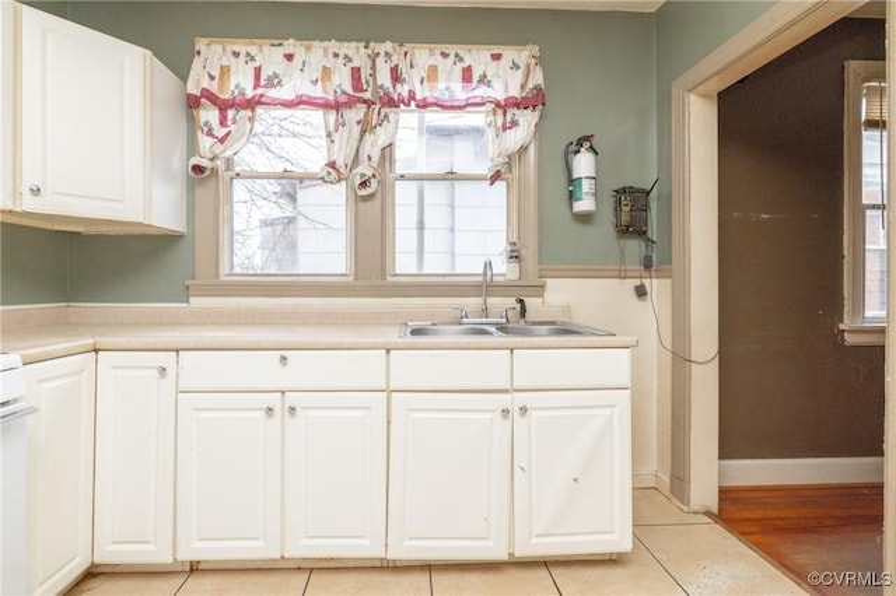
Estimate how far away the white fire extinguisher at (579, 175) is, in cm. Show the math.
Edges: (581, 135), (581, 215)
Physical size: about 38.8 cm
Size in the image = 215 - 135 = 80 px
Focal length: about 510 px
Distance = focal length * physical size / size in the image = 510 * 38.8 / 80 = 247.3 cm
